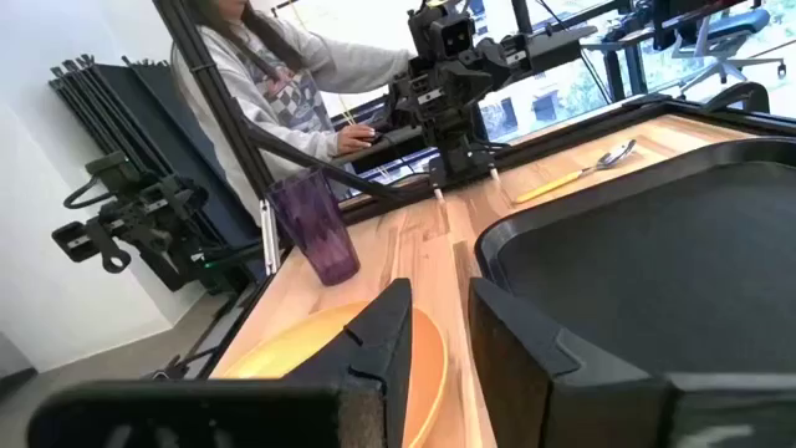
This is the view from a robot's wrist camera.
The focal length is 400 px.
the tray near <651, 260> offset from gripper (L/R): right 215 millimetres
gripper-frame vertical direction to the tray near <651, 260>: down
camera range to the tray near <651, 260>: 369 millimetres
